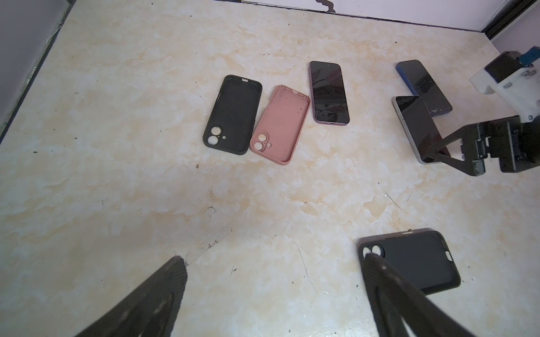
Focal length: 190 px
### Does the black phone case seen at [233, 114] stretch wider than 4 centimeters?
Yes

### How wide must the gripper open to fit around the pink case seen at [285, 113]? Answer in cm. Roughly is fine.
7 centimeters

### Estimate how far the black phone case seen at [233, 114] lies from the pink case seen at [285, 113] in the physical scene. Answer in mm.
97 millimeters

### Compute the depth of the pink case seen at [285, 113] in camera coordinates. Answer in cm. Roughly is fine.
36 centimeters

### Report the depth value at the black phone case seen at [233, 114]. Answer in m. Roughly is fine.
0.33 meters

